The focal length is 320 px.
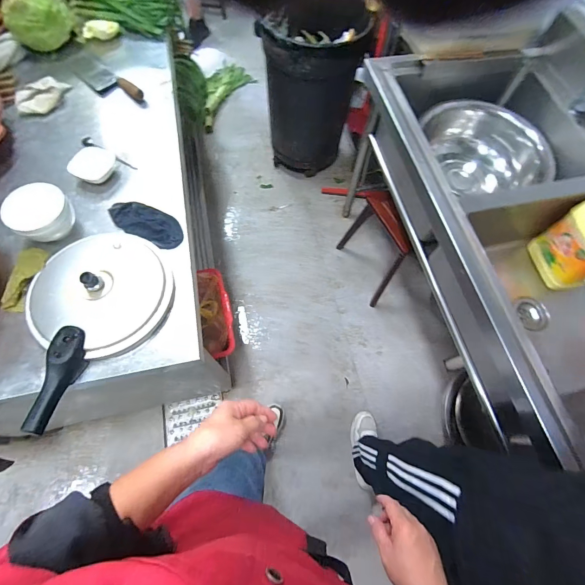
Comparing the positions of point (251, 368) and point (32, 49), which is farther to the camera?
point (251, 368)

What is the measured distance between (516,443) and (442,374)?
67.9 centimetres

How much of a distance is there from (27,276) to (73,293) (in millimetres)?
135

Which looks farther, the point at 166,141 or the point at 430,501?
the point at 166,141

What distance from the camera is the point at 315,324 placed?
1.54 m

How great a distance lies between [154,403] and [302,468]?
68.8 cm

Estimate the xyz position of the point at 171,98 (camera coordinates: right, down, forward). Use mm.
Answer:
(-375, -605, 1012)

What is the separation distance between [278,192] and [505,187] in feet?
3.68

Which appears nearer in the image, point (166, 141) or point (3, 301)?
point (3, 301)

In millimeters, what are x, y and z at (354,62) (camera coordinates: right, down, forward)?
(274, -1006, 1411)

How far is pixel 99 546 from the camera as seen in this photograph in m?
0.32

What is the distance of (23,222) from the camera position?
2.276 ft

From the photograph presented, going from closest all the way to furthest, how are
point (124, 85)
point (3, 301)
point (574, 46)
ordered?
point (3, 301), point (124, 85), point (574, 46)

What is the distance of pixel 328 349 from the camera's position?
4.874ft

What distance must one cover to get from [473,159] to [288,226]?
917mm

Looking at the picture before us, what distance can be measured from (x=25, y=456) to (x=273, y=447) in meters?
0.95

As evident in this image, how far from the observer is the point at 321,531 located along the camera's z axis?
1221 millimetres

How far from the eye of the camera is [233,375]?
1411mm

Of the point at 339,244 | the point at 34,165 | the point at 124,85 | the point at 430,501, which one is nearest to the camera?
the point at 430,501

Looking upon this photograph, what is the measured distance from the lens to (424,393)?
145.1cm

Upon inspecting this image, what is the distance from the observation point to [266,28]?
1286 mm

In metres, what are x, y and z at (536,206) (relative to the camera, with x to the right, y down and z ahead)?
(0.796, -0.279, 1.032)

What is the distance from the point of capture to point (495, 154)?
3.877 ft
